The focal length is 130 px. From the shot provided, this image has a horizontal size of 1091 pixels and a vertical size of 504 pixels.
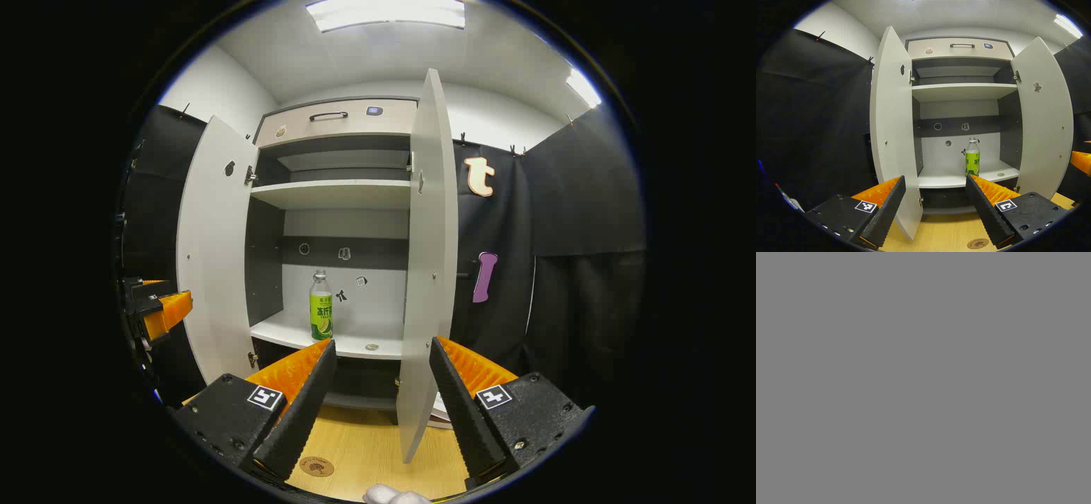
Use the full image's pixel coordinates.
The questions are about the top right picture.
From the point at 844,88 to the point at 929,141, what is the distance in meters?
0.744

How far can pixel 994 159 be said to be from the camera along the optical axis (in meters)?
0.643

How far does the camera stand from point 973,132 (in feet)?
2.146

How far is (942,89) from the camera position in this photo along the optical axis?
46.1 centimetres

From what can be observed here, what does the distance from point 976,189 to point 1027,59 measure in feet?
1.617

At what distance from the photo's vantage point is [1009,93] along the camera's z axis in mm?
478

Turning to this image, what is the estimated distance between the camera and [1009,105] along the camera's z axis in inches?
19.24

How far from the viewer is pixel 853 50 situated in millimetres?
1030

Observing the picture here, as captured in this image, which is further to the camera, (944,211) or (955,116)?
(955,116)

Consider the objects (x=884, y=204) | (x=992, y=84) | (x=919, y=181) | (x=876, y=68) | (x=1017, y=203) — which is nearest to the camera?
(x=1017, y=203)

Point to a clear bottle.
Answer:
(972,157)

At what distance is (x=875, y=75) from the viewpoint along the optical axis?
214 millimetres

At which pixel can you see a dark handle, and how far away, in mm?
(962,45), 406 mm

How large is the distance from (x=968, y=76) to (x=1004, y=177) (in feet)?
2.076

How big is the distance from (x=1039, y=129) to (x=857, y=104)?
44.19 inches

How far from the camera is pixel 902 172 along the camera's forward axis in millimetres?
309

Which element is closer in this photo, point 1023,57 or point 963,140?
point 1023,57

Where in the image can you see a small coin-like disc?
[1000,174]

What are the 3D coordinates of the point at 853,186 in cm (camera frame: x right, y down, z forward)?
(-57.0, 53.4, 75.3)

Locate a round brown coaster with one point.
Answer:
(978, 243)

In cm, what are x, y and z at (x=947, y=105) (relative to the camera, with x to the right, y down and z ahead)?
(12.9, -12.7, 66.6)
